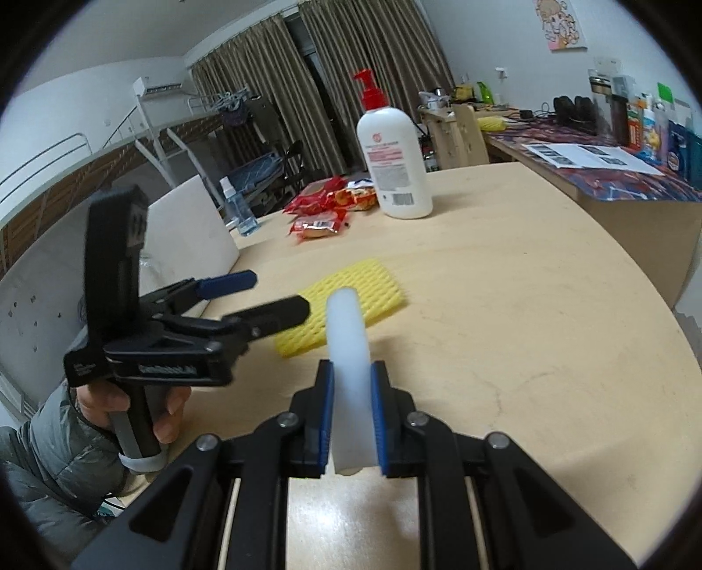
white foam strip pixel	348,350
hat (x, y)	Not in view
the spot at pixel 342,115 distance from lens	283.4cm
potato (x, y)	Not in this picture
